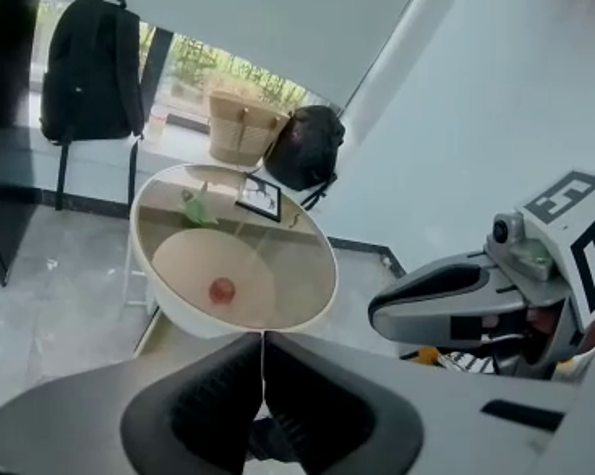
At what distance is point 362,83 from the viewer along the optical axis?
116.6cm

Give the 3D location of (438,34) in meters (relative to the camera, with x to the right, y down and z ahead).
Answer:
(0.668, -0.883, 0.832)

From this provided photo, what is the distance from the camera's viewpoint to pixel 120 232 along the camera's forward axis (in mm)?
953

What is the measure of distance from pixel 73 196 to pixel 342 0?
1.490 m

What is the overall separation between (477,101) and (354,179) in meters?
0.909

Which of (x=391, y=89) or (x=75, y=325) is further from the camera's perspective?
(x=391, y=89)

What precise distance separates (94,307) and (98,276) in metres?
0.135

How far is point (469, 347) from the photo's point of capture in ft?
0.488

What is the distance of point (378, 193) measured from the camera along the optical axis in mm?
1489

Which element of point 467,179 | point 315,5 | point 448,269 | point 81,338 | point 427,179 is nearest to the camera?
point 448,269

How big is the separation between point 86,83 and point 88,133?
0.582 feet

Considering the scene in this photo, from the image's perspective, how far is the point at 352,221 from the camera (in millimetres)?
1622

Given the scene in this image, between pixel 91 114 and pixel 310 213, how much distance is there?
1157mm

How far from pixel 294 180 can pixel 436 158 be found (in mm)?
967

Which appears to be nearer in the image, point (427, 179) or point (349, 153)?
point (349, 153)

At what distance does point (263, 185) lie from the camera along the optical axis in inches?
35.84

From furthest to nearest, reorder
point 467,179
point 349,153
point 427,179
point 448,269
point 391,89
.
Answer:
point 467,179 → point 427,179 → point 349,153 → point 391,89 → point 448,269

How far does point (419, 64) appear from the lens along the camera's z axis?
919 millimetres

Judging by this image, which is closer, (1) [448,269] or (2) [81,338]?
(1) [448,269]

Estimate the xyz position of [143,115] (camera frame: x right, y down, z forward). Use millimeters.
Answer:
(-586, -464, 761)

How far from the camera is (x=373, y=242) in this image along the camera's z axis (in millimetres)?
1926

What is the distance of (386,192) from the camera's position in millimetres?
1502

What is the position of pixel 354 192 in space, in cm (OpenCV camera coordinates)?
(33.1, -25.9, 140.4)
